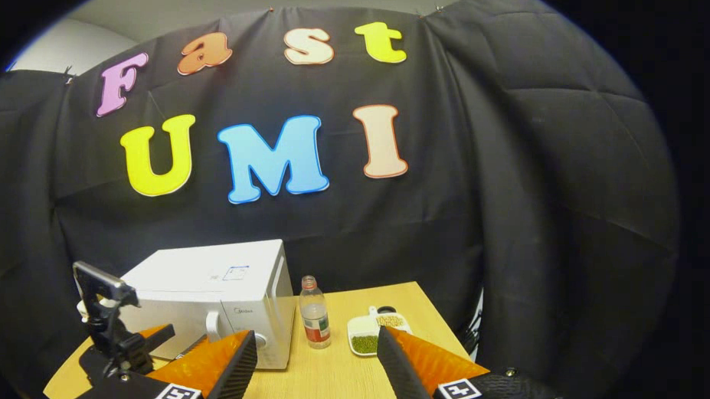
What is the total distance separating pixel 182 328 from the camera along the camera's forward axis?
0.319 m

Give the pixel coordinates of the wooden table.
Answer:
(335,394)

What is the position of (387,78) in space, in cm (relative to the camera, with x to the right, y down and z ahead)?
(14.1, -51.5, 81.3)

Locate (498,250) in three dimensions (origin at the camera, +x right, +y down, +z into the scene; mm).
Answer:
(475, 162, 683)

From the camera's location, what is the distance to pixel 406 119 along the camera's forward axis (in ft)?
2.753

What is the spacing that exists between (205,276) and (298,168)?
1.614 feet

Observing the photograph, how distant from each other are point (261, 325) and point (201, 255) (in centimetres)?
30.9

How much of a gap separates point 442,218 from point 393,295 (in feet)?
1.208

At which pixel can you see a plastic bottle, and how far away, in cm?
(315, 322), 44.8 cm

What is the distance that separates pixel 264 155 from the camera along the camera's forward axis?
2.473ft

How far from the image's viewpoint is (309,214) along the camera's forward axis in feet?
2.631

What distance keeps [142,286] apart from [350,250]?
25.86 inches

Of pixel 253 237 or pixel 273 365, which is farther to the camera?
pixel 253 237

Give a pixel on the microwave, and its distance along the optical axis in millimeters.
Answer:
(219, 302), 327 millimeters

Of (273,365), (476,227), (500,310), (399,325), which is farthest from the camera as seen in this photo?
(476,227)

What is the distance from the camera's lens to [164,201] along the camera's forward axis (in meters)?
0.671

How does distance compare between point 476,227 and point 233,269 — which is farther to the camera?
point 476,227

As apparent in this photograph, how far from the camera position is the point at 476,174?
0.782 metres

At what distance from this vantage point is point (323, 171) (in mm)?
799

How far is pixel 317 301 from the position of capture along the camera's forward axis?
0.456 metres
